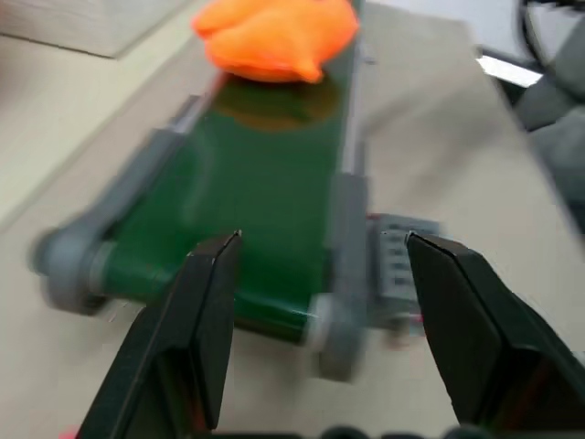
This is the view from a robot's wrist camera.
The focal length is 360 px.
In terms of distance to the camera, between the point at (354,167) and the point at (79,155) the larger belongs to the point at (79,155).
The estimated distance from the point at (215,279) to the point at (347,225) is 8.5 cm.
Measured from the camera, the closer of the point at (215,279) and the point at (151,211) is the point at (215,279).
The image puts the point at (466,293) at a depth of 7.0 cm.
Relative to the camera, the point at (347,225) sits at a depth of 14.9 cm.
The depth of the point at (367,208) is 15.9 cm.
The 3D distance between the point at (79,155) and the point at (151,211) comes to 16.3 cm.
